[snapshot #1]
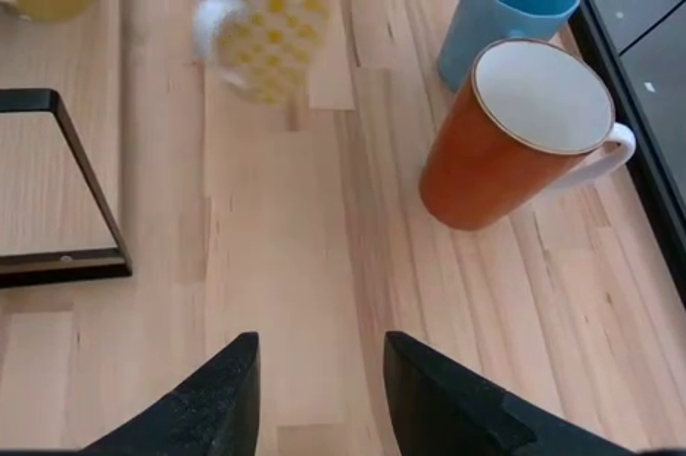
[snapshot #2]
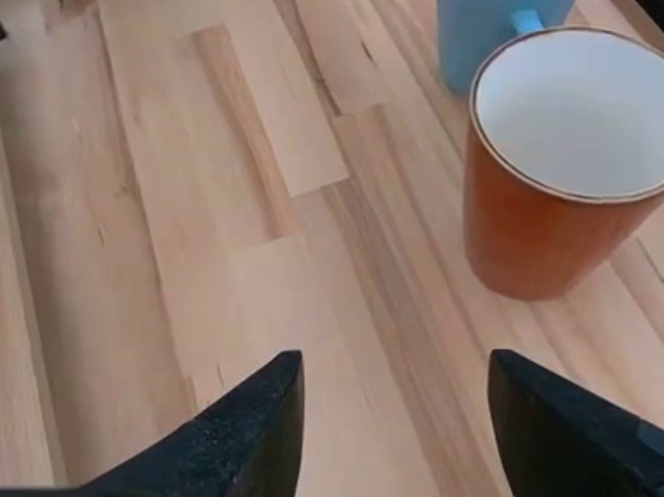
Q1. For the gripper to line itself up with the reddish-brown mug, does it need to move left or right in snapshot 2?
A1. right

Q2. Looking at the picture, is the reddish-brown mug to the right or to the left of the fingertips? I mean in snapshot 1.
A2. right

